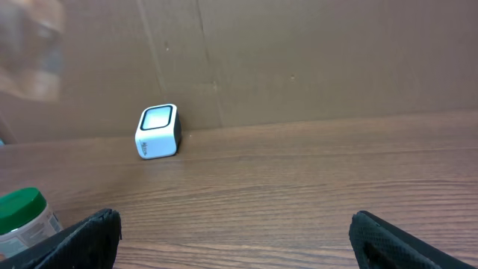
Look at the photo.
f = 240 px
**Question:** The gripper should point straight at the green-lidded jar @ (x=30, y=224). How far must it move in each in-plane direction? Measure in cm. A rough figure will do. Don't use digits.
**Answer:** left by twenty-seven centimetres, down by seventeen centimetres

